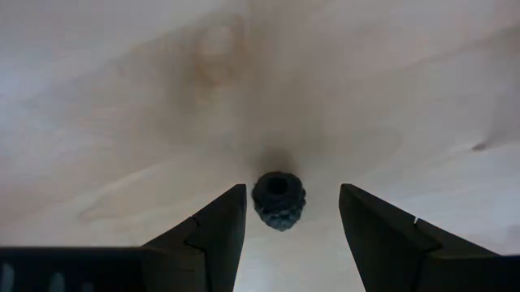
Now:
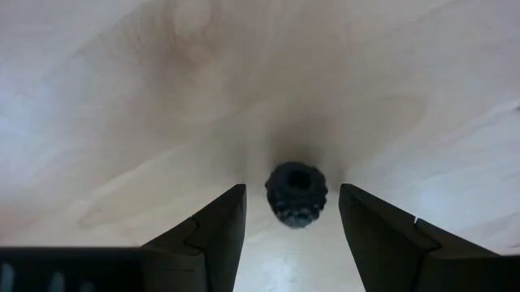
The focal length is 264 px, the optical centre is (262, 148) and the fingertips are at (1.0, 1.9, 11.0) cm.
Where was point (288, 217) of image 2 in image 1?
[272, 220]
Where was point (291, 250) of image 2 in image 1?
[272, 251]
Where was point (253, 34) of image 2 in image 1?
[265, 64]
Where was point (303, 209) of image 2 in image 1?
[288, 212]
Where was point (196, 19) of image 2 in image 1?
[219, 46]
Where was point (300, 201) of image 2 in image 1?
[283, 205]
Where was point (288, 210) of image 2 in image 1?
[271, 213]
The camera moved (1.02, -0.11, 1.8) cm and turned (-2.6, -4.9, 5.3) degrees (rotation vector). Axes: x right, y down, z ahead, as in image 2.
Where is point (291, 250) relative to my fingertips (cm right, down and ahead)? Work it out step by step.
Match in image 1: (272, 251)
Lens distortion: small
Corrected for the turn = (272, 251) rotated by (2.6, 4.9, -5.3) degrees = (303, 236)
Disparity in y = 236 − 250 = -14 px
Pixels from centre = 236 − 148 = 88 px
Depth = (focal length × move down − pixels from centre × move ahead) / disparity = (264 × (-0.11) − 88 × 1.8) / (-14) = (-29.04 − 158.4) / (-14) = -187.44 / (-14) = 13.4 cm
Right of the camera = (x − centre x) × depth / focal length = (291 − 262) × 13.4 / 264 = 1.5 cm
Down from the camera = (y − centre y) × depth / focal length = (250 − 148) × 13.4 / 264 = 5.2 cm
From the fingertips = (right, down, depth) − fingertips = (1.5, 5.2, 13.4) − (1.0, 1.9, 11.0) = (0.5, 3.3, 2.4) cm
Is that point where the fingertips would close? no
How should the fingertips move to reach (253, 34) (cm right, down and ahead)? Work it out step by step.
Match in image 1: (265, 64)
Lens distortion: small
Corrected for the turn = (265, 64) rotated by (2.6, 4.9, -5.3) degrees = (279, 49)
Disparity in x = 279 − 253 = 26 px
Pixels from centre = 279 − 262 = 17 px
Depth = (focal length × move right − pixels from centre × move ahead) / disparity = (264 × 1.02 − 17 × 1.8) / 26 = (269.28 − 30.6) / 26 = 238.68 / 26 = 9.2 cm
Right of the camera = (x − centre x) × depth / focal length = (253 − 262) × 9.2 / 264 = -0.3 cm
Down from the camera = (y − centre y) × depth / focal length = (34 − 148) × 9.2 / 264 = -4.0 cm
From the fingertips = (right, down, depth) − fingertips = (-0.3, -4.0, 9.2) − (1.0, 1.9, 11.0) = (-1.3, -5.9, -1.8) cm
Is that point where the fingertips would close? no
